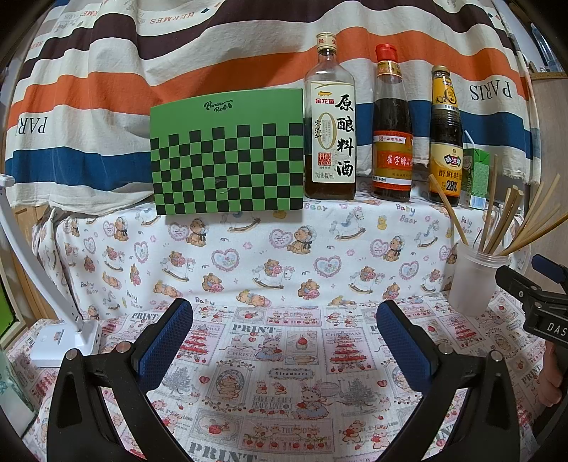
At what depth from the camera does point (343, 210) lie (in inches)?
10.17

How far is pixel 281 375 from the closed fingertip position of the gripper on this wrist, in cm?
11.7

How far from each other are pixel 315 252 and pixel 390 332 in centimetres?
19.1

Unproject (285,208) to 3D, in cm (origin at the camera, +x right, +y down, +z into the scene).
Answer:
(0.3, -3.1, 23.5)

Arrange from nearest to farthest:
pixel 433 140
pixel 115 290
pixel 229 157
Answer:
pixel 229 157, pixel 433 140, pixel 115 290

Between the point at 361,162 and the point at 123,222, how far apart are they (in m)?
0.368

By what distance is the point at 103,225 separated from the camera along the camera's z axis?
256 millimetres

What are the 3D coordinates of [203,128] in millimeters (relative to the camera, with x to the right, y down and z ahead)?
(-84, -114, 199)

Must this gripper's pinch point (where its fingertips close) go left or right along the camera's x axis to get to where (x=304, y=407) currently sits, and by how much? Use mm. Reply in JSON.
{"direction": "right", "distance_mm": 19}

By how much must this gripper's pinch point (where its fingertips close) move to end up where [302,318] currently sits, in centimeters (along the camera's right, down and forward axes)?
(2.7, 7.4, 14.6)

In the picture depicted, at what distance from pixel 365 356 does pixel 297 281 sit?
13.4 cm

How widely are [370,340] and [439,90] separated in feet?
1.287

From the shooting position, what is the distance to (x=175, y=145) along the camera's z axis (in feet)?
0.670

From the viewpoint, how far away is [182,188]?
0.222m

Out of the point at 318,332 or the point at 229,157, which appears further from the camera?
the point at 318,332

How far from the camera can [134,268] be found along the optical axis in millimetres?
275

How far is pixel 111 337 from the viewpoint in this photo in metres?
0.218

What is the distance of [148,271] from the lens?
10.72 inches

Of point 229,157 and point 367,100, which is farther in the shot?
point 367,100

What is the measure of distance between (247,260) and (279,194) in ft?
0.319

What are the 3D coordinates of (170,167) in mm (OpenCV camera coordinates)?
(-126, -78, 213)

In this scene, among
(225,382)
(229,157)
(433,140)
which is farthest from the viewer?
(433,140)

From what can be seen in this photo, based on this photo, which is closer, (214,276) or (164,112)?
(164,112)

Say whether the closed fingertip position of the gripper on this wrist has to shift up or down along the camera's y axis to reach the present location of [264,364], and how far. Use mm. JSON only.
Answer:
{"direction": "down", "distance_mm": 98}

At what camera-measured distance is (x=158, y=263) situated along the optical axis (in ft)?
0.891

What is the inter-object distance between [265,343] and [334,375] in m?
0.089

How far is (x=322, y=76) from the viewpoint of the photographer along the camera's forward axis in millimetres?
227
